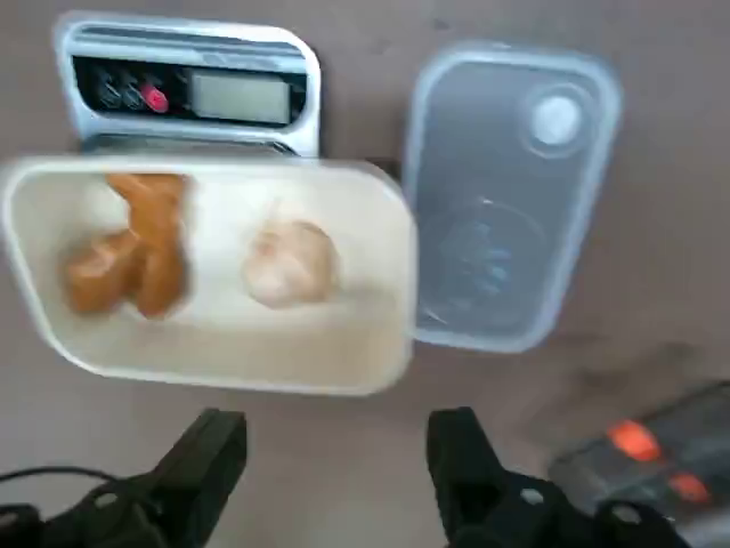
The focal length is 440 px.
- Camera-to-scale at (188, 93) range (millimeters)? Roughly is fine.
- 248 mm
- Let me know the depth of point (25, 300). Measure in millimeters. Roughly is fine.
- 346 mm
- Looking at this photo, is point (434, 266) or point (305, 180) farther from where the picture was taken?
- point (434, 266)
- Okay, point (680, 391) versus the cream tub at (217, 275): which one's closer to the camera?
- the cream tub at (217, 275)
